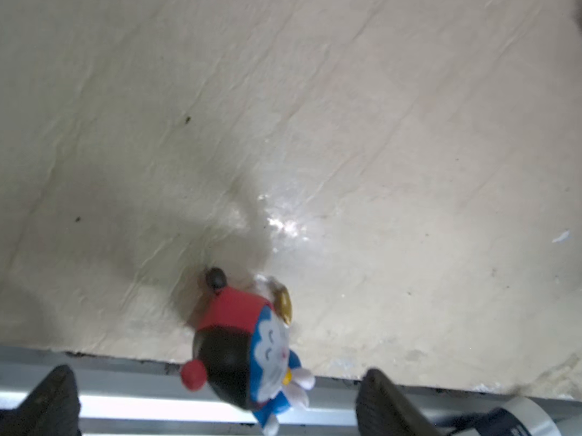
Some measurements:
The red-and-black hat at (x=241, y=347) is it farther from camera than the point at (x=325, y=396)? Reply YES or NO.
NO
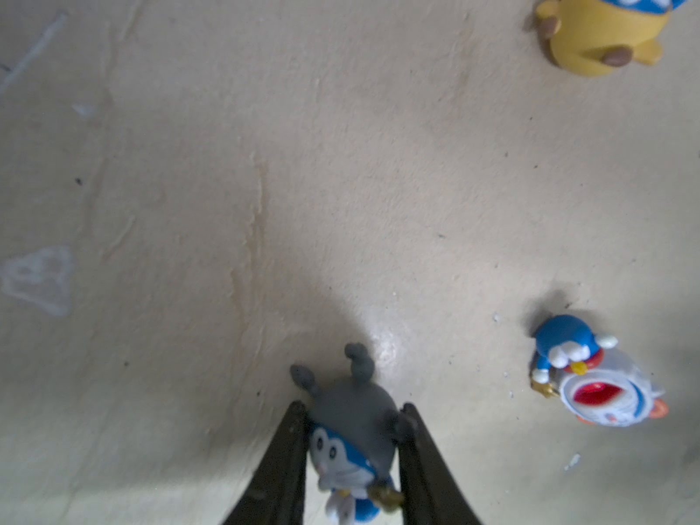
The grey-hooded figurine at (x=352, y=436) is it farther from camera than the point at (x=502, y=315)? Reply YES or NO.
NO
